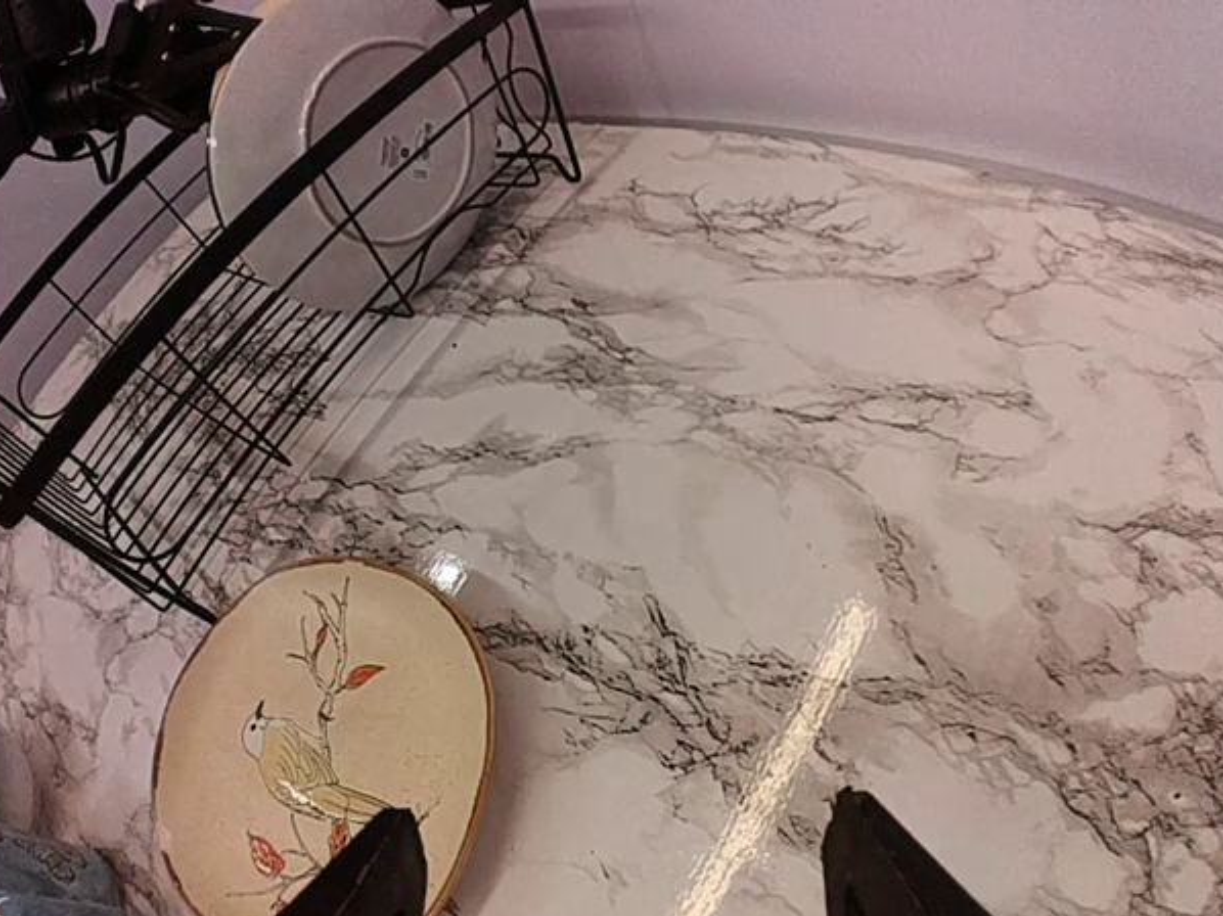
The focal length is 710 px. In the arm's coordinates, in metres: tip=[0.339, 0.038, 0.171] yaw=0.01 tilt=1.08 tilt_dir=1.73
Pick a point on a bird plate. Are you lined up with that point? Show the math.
Bird plate: at (332, 704)
Going straight down, the gripper lands at: (741, 873)
Offset right in the image ≈ -0.180 m
Offset up in the image ≈ 0.074 m
Image right, in the arm's axes = (cos(yaw), sin(yaw)) = (cos(0.01), sin(0.01)) = (1.000, 0.010)
Image up, in the arm's axes = (-sin(yaw), cos(yaw)) = (-0.010, 1.000)
Move = offset right · image right + offset up · image up = -0.180 · (1.000, 0.010) + 0.074 · (-0.010, 1.000) = (-0.181, 0.072) m
New position = tip + move = (0.339, 0.038) + (-0.181, 0.072) = (0.158, 0.110) m
Distance to move = √((-0.181)² + 0.072²) = 0.195 m
Lined up (within 0.02 m)? 0.195 ≥ 0.02, so no
